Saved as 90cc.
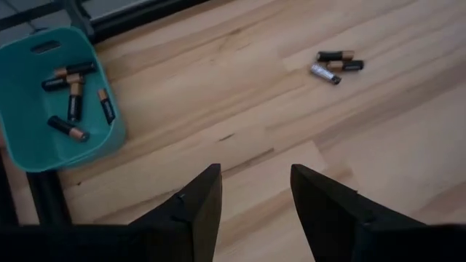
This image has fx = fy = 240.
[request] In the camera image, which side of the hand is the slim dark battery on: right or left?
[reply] left
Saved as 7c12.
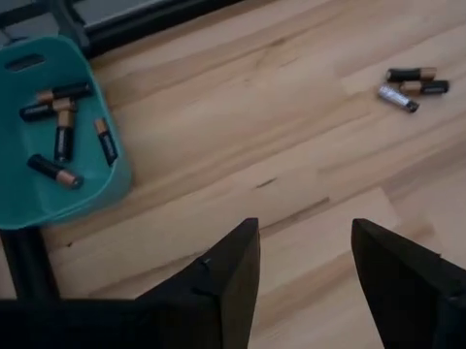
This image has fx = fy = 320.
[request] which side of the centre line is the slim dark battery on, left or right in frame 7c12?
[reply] left
